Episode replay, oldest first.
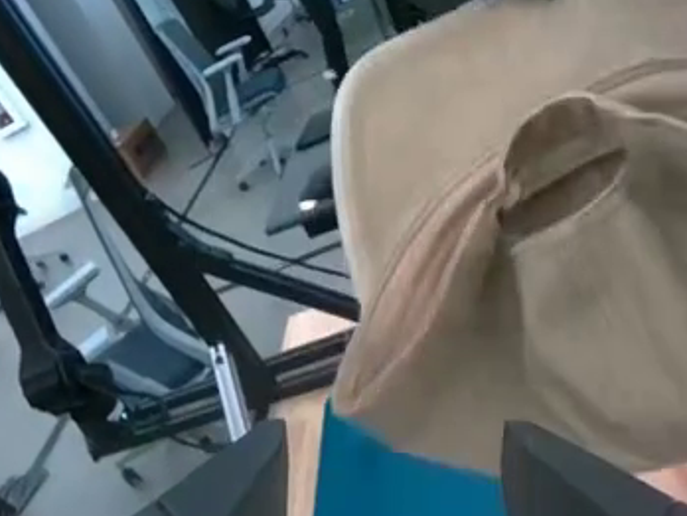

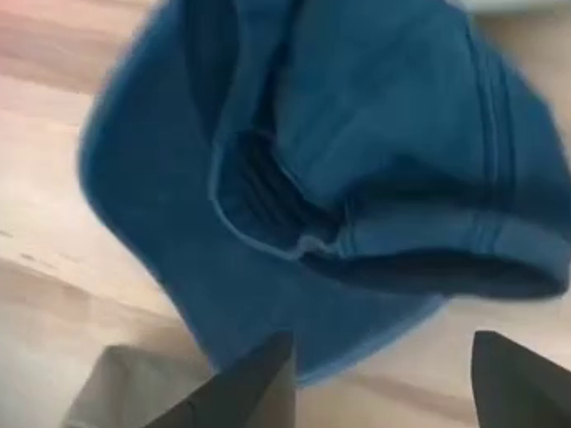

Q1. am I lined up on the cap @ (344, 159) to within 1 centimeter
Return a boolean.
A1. False

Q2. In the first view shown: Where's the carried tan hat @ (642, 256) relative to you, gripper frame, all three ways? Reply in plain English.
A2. 8.7 centimeters right, 0.9 centimeters up and 10.5 centimeters forward, gripper frame.

